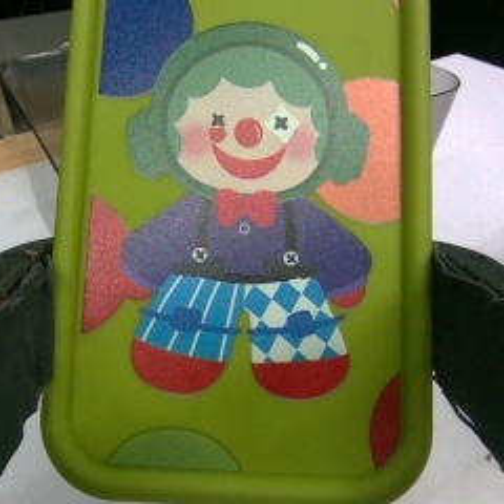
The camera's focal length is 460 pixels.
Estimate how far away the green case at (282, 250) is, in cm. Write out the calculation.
Actual size: about 6.9 cm
Endpoints: (55, 250), (429, 250)
Size in pixels = 429 - 55 = 374 px
Distance from the camera = focal length * actual size / size in pixels = 460 * 6.9 / 374 = 8.5 cm
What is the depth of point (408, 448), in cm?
8.1
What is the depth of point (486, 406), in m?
0.068
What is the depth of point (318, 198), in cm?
8.6
